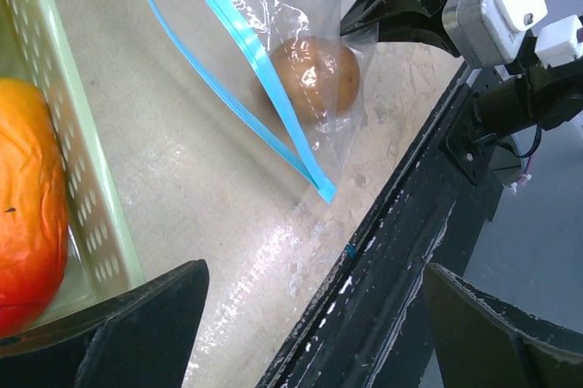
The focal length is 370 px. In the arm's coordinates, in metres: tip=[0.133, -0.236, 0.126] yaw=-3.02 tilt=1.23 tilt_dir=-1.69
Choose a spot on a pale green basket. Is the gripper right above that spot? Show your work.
Pale green basket: at (7, 55)
Going straight down, the gripper lands at: (218, 291)
Offset right in the image ~ -0.131 m
Offset up in the image ~ 0.117 m
Image right, in the arm's axes = (cos(yaw), sin(yaw)) = (cos(-3.02), sin(-3.02)) = (-0.993, -0.121)
Image up, in the arm's axes = (-sin(yaw), cos(yaw)) = (0.121, -0.993)
Move = offset right * image right + offset up * image up = -0.131 * (-0.993, -0.121) + 0.117 * (0.121, -0.993) = (0.144, -0.100) m
New position = tip + move = (0.133, -0.236) + (0.144, -0.100) = (0.277, -0.336) m
Length of the move = sqrt(0.144**2 + (-0.100)**2) = 0.175 m
Lined up (within 0.02 m)? 0.175 >= 0.02, so no
